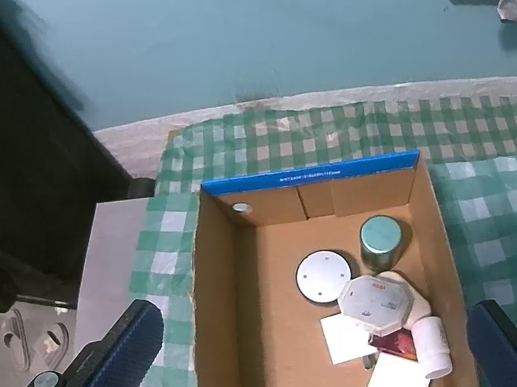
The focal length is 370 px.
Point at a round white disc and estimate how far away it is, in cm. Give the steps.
Position in the image: (323, 274)
Edge pixels: (307, 299), (337, 252)
Span in pixels = sqrt((337 - 307)^2 + (299 - 252)^2) = 56 px
True span: about 6.0 cm
Distance from the camera = focal length * true span / span in pixels = 370 * 6.0 / 56 = 39.6 cm
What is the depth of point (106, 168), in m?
1.082
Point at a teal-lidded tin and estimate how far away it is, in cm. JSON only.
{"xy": [380, 242], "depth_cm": 36.3}
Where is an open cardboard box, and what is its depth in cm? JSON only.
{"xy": [231, 331], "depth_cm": 38.1}
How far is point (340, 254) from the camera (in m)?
0.431
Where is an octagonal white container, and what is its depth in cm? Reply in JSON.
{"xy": [376, 301], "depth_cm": 34.5}
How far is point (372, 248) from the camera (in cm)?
36.3
